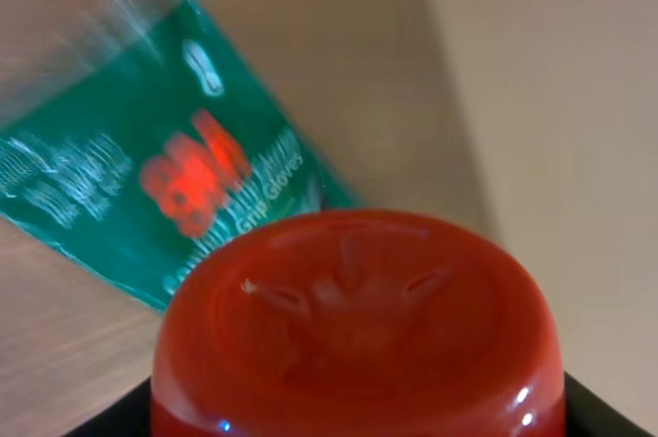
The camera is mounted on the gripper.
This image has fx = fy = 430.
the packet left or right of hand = left
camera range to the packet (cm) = 21
